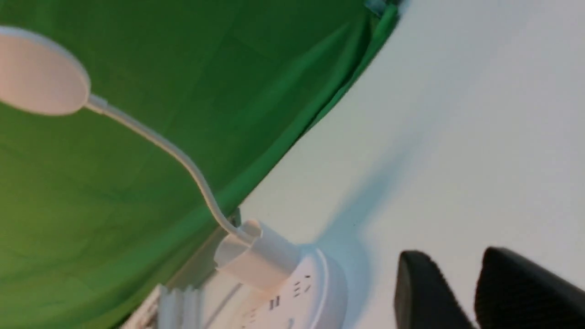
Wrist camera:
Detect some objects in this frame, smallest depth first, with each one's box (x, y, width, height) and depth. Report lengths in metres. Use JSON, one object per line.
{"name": "white desk lamp", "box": [0, 27, 347, 302], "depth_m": 0.380}
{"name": "green curtain", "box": [0, 0, 397, 329], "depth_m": 0.663}

